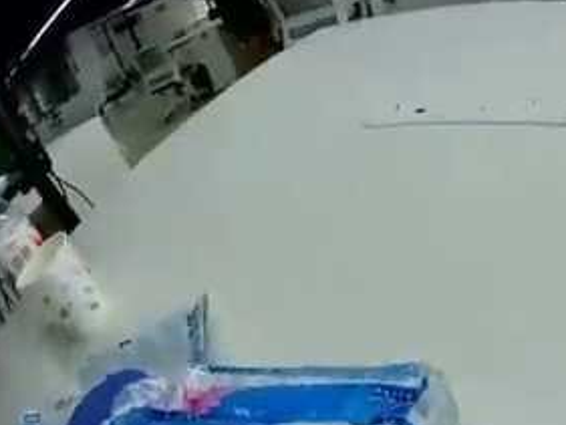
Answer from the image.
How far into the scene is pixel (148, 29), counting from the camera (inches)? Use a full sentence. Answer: The estimated depth of pixel (148, 29) from the camera is 182.4 in.
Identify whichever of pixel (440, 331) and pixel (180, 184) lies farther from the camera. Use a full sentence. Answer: Comparing pixel (180, 184) and pixel (440, 331), the more distant object is pixel (180, 184).
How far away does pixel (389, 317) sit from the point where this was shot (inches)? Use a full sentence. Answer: From the look of it, pixel (389, 317) is 8.7 in from the camera.
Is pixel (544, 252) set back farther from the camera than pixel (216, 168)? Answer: nope
